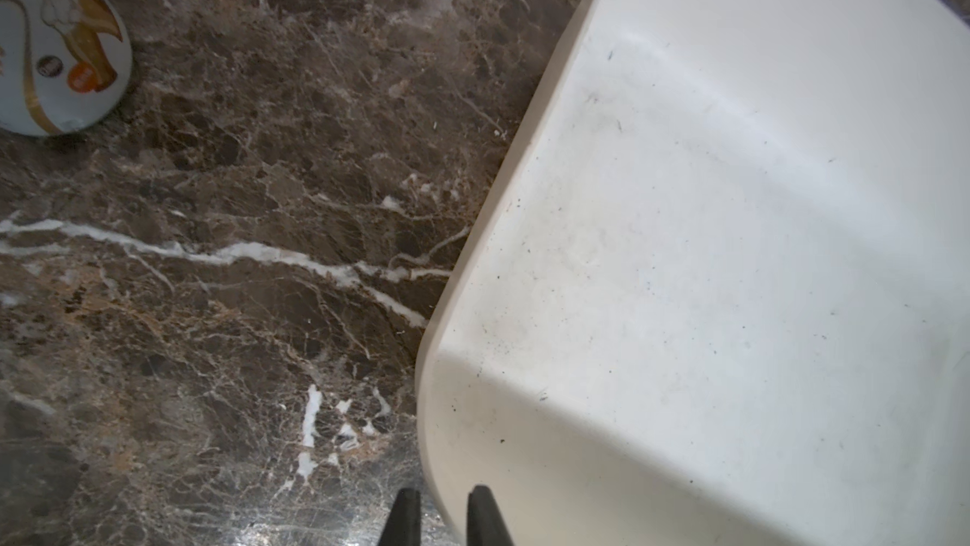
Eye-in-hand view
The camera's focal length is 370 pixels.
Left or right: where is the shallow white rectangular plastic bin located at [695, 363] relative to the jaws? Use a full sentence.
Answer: Relative to my fingers, the shallow white rectangular plastic bin located at [695, 363] is on my right.
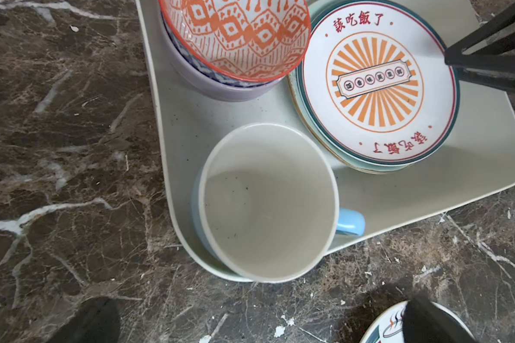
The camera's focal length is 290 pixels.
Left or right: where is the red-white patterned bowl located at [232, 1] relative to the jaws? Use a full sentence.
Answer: Relative to my fingers, the red-white patterned bowl located at [232, 1] is on my left.
